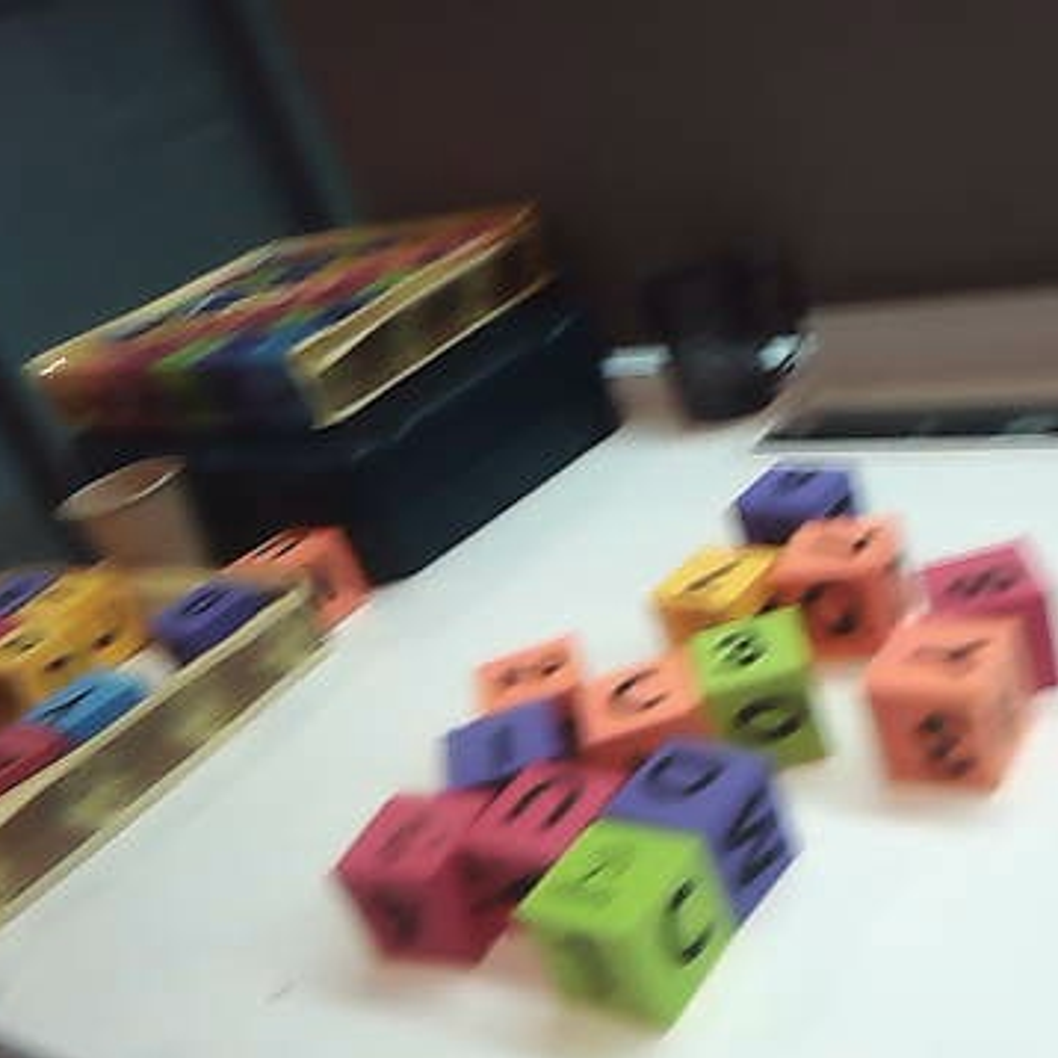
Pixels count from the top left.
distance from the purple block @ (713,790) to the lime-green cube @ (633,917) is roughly 0.068m
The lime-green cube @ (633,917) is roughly 0.068m across.
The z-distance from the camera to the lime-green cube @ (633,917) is 0.459m.
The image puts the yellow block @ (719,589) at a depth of 0.639m.
